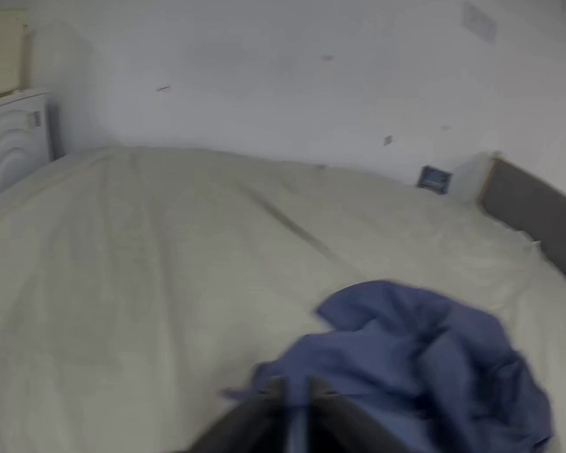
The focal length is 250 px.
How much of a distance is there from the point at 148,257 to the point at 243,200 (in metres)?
0.260

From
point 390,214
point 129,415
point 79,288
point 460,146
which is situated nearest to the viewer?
point 129,415

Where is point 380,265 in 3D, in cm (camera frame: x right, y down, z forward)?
(17.4, 6.6, 42.0)

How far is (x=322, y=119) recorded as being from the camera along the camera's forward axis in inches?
39.02

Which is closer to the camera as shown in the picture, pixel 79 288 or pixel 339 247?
pixel 79 288

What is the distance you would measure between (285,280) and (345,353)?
14.7 centimetres

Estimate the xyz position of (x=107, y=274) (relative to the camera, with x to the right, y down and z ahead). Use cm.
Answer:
(-25.0, 5.9, 29.7)

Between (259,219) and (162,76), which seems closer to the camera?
(259,219)

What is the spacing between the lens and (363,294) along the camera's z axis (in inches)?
12.34

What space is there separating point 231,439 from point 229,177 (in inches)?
26.51

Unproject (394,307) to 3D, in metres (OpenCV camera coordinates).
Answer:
(0.142, 0.099, 0.285)

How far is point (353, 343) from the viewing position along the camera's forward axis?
0.233 meters

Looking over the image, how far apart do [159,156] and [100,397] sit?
32.29 inches

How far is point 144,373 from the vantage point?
0.194 m

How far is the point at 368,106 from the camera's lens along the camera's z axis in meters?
0.961

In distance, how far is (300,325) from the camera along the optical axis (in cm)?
28.1

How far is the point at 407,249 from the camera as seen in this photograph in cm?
49.1

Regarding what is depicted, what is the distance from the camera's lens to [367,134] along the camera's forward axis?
1017 mm

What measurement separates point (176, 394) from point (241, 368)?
0.071 m

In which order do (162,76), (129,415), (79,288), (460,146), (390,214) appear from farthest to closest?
(460,146), (162,76), (390,214), (79,288), (129,415)

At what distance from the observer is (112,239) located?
36.7cm

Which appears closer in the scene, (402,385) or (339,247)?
(402,385)

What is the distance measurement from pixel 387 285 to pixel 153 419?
1.042ft
